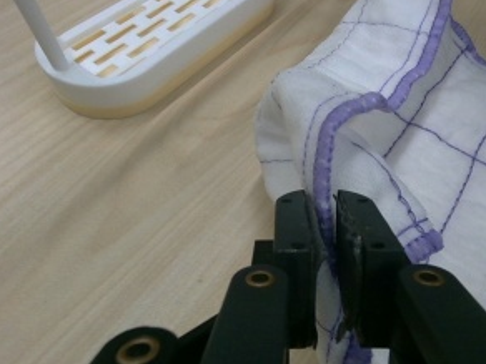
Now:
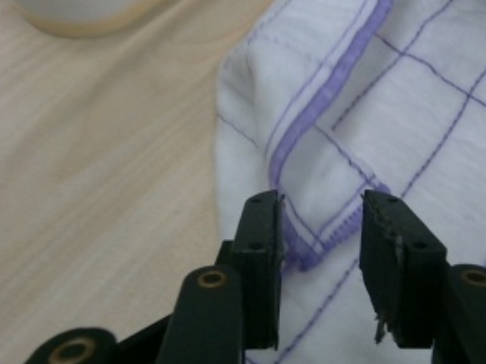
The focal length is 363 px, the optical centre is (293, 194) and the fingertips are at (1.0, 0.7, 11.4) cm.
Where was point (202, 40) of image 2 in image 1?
[221, 116]
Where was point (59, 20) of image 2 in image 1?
[94, 104]
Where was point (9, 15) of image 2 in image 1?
[49, 101]
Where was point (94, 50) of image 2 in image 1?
[123, 129]
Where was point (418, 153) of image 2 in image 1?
[435, 218]
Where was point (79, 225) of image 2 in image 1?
[110, 296]
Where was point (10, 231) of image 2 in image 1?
[48, 303]
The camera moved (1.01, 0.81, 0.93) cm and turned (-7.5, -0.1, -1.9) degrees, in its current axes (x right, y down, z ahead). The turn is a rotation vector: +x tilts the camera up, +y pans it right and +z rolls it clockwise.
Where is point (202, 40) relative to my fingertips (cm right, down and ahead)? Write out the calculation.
Match in image 1: (221, 116)
Lens distortion: small
Without the rotation = (221, 116) rotated by (7.5, 0.1, 1.9) degrees = (222, 62)
Parallax in y = 62 - 40 = 22 px
Pixels from centre = 62 - 194 = -132 px
Depth = (focal length · move down - pixels from centre · move ahead) / parallax = (363 · 0.81 - (-132) · 0.93) / 22 = (294.03 - (-122.76)) / 22 = 416.79 / 22 = 18.9 cm
Right of the camera = (x - centre x) · depth / focal length = (202 - 293) · 18.9 / 363 = -4.7 cm
Down from the camera = (y - centre y) · depth / focal length = (40 - 194) · 18.9 / 363 = -8.0 cm
Offset = (right, down, depth) - fingertips = (-4.7, -8.0, 18.9) - (1.0, 0.7, 11.4) = (-5.7, -8.7, 7.5) cm
Between the fingers? no
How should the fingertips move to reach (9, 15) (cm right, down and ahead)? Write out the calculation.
Match in image 1: (49, 101)
Lens distortion: small
Without the rotation = (49, 101) rotated by (7.5, 0.1, 1.9) degrees = (43, 40)
Parallax in x = 43 - 9 = 34 px
Pixels from centre = 43 - 293 = -250 px
Depth = (focal length · move right - pixels from centre · move ahead) / parallax = (363 · 1.01 - (-250) · 0.93) / 34 = (366.63 - (-232.5)) / 34 = 599.13 / 34 = 17.6 cm
Right of the camera ≈ -13.9 cm
Down from the camera ≈ -8.8 cm
Offset = (right, down, depth) - fingertips = (-13.9, -8.8, 17.6) - (1.0, 0.7, 11.4) = (-14.9, -9.5, 6.2) cm
Between the fingers? no
